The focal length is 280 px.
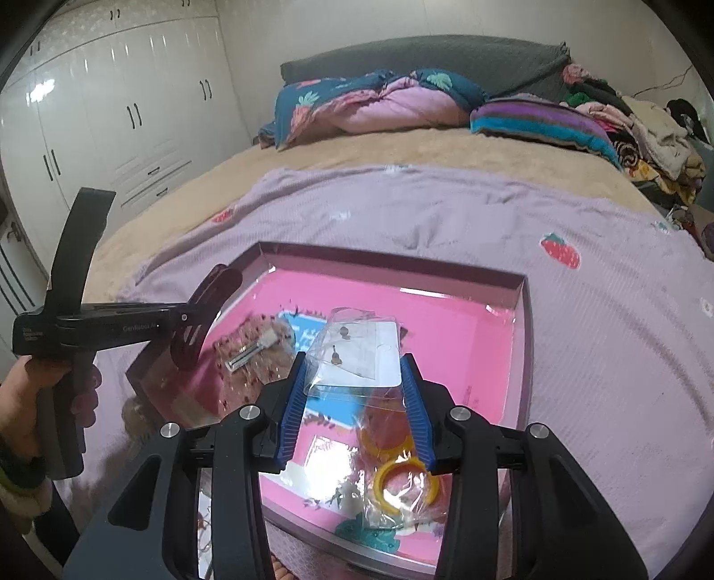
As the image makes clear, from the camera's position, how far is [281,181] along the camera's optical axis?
1.903 ft

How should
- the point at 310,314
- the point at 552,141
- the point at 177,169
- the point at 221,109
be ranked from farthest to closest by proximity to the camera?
the point at 221,109
the point at 177,169
the point at 552,141
the point at 310,314

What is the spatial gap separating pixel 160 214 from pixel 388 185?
860 millimetres

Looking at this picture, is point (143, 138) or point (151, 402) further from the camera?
point (143, 138)

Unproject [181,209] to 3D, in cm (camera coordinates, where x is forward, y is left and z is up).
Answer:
(74.5, 57.1, 27.7)

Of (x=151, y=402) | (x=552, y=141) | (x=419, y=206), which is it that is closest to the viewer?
(x=151, y=402)

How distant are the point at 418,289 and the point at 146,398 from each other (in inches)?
10.66

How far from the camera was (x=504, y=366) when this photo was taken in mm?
182

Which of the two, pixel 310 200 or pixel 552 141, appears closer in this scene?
pixel 310 200

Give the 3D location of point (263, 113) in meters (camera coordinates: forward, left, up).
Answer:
(2.148, 0.895, 1.761)

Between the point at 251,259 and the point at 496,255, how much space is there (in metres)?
0.288

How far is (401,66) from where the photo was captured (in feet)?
4.447

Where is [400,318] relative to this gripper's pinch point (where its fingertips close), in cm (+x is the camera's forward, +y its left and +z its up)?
(10.9, -3.9, 1.4)

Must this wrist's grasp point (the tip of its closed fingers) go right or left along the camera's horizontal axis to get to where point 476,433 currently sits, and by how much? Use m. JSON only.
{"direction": "right", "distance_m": 0.033}

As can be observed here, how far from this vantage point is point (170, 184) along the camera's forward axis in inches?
71.16

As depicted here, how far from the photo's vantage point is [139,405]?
0.173 metres

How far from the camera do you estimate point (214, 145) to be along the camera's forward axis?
2089mm

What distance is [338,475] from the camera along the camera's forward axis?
144mm

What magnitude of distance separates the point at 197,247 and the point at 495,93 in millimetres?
1827

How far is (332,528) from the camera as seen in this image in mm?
117

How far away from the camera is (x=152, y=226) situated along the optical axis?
70.3 cm

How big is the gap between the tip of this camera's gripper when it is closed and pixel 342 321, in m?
0.039

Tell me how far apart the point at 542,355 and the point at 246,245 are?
39.0 cm

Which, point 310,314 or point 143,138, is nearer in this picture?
point 310,314

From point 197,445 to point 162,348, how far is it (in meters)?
0.219

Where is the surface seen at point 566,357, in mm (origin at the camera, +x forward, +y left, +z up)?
(167, -170, -51)

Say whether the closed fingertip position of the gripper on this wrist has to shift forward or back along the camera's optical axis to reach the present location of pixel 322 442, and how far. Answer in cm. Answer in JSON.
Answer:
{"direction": "forward", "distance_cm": 3.5}
